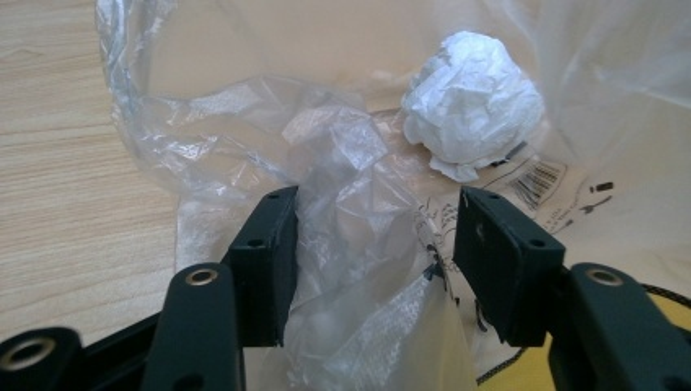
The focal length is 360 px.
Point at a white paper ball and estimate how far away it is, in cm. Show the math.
Location: (475, 109)
Opposite edges: (419, 142), (516, 65)
Size in the image = sqrt((516 - 419)^2 + (142 - 65)^2) = 124 px
Real size ≈ 4.7 cm
Depth = focal length * real size / size in the image = 360 * 4.7 / 124 = 13.6 cm
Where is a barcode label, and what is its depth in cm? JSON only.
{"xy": [540, 173], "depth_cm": 16.6}
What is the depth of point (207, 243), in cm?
12.4
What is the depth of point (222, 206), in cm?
13.9
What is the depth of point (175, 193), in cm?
15.0
